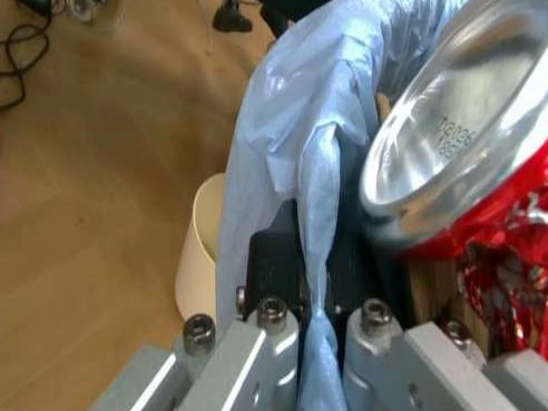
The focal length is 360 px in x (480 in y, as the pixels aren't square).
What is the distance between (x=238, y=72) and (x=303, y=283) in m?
1.459

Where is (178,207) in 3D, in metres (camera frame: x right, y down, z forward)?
(-0.275, 0.006, 1.041)

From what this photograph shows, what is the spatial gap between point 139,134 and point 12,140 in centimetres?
32.0

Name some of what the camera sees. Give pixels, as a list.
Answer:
- crushed red can [498,143]

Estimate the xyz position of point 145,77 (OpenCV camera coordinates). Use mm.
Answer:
(-434, -323, 1222)

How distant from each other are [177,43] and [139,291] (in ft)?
2.652

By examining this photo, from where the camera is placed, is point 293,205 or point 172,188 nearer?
point 293,205

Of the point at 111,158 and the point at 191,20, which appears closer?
the point at 111,158

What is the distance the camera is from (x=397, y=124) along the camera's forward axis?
117 mm

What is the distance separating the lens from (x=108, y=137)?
1.039m

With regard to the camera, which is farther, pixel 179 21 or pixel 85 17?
pixel 179 21

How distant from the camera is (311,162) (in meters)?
0.102

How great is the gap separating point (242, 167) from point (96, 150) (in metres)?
0.986

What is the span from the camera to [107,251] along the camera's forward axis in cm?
88.0

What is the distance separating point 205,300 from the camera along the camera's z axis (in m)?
0.769

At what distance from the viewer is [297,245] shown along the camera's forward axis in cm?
10.4

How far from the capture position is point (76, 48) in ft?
3.734

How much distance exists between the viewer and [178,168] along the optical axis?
3.636ft
